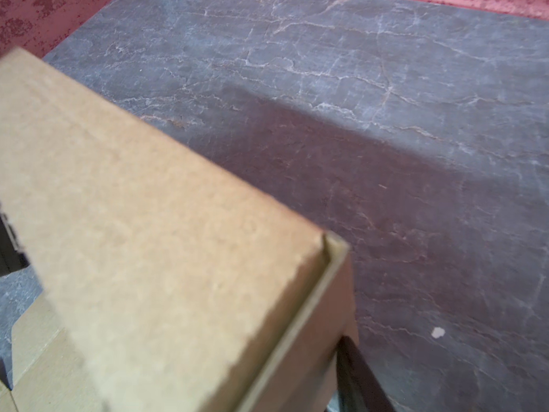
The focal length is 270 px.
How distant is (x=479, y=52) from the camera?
0.233 m

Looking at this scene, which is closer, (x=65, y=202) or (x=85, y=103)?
(x=65, y=202)

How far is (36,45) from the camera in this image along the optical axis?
1.658 feet

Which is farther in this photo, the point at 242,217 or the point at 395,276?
the point at 395,276

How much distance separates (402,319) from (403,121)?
0.150 m

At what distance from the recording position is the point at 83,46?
0.447m

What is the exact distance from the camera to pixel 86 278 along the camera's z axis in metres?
0.065

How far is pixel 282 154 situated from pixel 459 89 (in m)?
0.162

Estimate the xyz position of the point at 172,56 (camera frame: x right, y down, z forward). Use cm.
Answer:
(-13.7, -19.0, 36.6)

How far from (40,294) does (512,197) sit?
38.5 cm

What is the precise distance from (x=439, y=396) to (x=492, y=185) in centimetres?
13.5

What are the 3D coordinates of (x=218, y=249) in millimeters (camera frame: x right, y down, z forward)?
(-13, 9, 62)

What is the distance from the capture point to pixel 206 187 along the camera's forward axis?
70 millimetres

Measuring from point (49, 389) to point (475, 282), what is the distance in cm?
30.6

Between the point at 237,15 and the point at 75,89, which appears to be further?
the point at 237,15

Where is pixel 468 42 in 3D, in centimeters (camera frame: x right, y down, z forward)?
(18.3, -14.4, 24.1)

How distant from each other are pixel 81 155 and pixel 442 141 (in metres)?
0.232

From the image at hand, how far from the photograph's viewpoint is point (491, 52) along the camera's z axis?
0.753ft

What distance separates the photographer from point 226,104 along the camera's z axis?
294mm

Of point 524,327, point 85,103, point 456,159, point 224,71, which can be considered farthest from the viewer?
point 224,71

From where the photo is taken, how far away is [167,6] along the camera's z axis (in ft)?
1.422

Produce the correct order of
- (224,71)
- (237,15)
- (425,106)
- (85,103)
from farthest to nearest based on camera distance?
(237,15)
(224,71)
(425,106)
(85,103)

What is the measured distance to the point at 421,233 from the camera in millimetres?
183
